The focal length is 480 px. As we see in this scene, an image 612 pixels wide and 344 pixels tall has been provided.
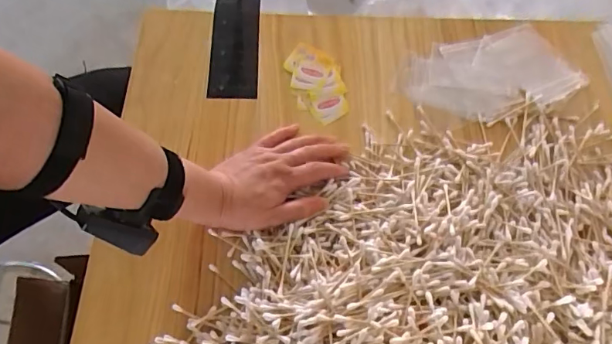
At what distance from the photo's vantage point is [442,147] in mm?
542

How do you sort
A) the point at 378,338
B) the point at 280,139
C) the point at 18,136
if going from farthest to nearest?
the point at 280,139
the point at 378,338
the point at 18,136

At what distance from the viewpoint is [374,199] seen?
1.665 feet

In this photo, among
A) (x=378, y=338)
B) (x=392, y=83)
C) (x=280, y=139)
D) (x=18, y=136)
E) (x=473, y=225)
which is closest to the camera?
(x=18, y=136)

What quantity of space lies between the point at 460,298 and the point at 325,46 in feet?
1.097

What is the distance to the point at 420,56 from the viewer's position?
0.609 meters

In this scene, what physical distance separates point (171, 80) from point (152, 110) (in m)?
0.045

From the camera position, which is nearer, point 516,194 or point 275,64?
point 516,194

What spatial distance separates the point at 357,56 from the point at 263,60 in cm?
11.7

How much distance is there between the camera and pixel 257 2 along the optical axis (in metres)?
0.628

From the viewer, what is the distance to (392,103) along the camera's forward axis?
58.0 centimetres

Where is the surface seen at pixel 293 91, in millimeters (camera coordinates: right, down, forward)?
(-15, -96, 573)

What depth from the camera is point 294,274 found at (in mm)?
465

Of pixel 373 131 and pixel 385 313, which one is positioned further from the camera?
pixel 373 131

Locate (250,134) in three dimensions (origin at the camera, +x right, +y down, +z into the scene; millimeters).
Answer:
(-67, -45, 576)

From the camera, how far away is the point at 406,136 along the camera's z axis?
1.826ft

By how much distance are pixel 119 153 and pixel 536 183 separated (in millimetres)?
425

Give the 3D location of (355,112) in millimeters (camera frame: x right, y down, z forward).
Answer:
(58, -70, 567)

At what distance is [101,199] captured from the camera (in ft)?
1.260

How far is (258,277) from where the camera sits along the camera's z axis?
0.479 metres

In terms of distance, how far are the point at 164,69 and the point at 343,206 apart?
0.284 meters

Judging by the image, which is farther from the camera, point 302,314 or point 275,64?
point 275,64

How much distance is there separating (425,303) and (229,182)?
0.714ft
